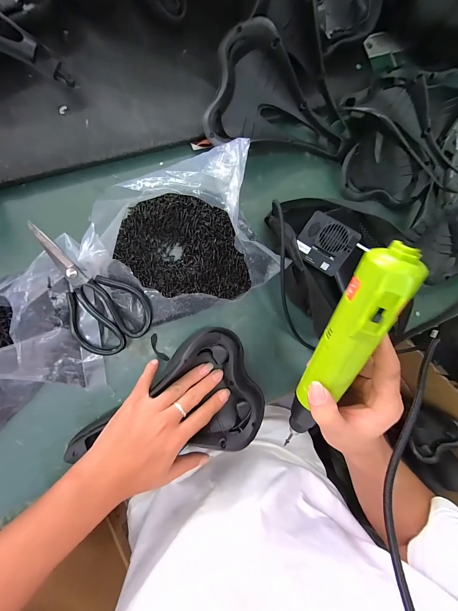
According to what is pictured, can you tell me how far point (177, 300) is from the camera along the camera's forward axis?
0.370 metres

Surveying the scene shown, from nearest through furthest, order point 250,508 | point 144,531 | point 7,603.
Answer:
point 7,603, point 250,508, point 144,531

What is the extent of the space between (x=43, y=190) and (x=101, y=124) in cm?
12.8

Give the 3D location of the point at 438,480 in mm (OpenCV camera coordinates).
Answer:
(637, 530, 759)

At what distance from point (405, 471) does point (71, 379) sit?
18.62 inches

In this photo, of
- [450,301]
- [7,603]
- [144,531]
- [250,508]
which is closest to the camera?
[7,603]

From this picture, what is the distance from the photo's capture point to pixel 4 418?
34.1cm

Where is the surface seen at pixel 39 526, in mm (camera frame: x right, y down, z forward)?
(-186, 216, 245)

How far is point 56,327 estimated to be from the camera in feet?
1.082

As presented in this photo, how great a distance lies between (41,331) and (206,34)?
506 mm

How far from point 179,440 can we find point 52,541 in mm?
141

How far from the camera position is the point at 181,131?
1.250 ft

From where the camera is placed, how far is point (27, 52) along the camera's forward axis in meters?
0.305

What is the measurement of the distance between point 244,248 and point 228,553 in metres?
0.380

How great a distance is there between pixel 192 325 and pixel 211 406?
126 mm

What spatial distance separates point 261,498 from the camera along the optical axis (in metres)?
0.335

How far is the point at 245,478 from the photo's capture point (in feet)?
1.208

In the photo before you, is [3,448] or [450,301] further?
[450,301]

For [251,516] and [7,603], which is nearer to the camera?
[7,603]

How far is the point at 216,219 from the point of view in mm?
382

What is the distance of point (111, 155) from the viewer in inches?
14.35

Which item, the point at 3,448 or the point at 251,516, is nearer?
the point at 251,516

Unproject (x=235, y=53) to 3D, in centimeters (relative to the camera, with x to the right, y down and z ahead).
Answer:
(1.0, -35.2, 35.0)
